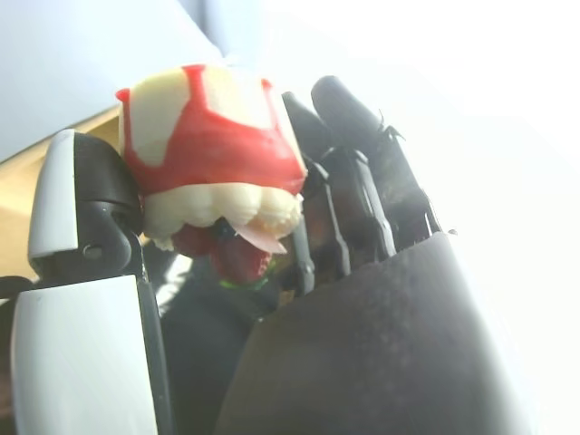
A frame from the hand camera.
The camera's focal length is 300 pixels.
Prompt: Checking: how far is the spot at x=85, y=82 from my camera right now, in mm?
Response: 156 mm.

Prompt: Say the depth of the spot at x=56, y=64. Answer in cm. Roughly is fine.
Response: 15 cm.

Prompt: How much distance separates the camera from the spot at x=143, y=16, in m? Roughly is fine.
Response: 0.17 m.

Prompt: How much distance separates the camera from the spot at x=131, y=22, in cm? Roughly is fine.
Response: 17 cm.

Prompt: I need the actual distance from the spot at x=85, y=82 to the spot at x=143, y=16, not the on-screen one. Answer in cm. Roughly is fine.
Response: 6 cm.

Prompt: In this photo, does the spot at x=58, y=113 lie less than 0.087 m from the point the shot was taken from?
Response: No.

